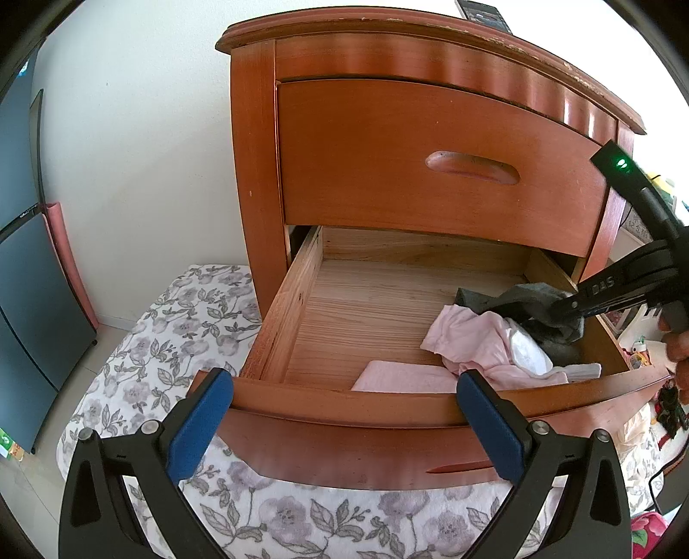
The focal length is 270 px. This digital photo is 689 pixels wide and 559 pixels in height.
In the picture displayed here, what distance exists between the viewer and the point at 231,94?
0.591ft

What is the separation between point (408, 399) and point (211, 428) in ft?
0.28

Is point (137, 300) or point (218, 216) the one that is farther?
point (137, 300)

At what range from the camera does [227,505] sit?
0.789 ft

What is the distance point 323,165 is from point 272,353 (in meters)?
0.17

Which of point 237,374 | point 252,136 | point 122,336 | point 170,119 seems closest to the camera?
point 252,136

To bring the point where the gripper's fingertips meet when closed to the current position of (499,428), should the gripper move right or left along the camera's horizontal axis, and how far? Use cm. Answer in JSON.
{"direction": "right", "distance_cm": 5.1}

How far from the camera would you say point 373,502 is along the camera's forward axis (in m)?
0.26

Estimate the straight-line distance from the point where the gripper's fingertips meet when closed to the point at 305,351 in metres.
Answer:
0.13

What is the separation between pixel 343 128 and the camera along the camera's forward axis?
20.3cm

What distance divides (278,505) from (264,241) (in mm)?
329

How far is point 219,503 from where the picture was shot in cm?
24.1

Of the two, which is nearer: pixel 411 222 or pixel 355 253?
pixel 411 222

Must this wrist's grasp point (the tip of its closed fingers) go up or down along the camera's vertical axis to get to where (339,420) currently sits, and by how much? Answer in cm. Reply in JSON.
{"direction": "down", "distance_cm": 1.9}

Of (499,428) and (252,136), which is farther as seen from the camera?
(252,136)

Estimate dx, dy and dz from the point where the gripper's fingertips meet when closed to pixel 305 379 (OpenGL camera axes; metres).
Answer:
(-0.035, -0.043, -0.100)

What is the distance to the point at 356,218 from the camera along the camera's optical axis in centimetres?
25.3

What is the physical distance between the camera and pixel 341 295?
13.05 inches

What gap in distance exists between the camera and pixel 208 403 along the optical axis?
0.08m

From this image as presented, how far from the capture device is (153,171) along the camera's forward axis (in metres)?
0.59

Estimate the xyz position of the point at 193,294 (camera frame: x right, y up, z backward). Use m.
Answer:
(-0.394, -0.002, -0.612)

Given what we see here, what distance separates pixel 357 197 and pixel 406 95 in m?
0.11

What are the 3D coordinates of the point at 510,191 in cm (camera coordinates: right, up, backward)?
(16.6, 10.3, -21.4)

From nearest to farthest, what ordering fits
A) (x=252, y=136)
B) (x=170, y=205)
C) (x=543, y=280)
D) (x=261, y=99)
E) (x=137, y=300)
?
(x=261, y=99) < (x=252, y=136) < (x=543, y=280) < (x=170, y=205) < (x=137, y=300)

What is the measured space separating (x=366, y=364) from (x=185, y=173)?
71.7 centimetres

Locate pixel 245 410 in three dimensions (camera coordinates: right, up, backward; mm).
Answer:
(-45, -52, -106)

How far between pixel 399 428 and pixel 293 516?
27.8cm
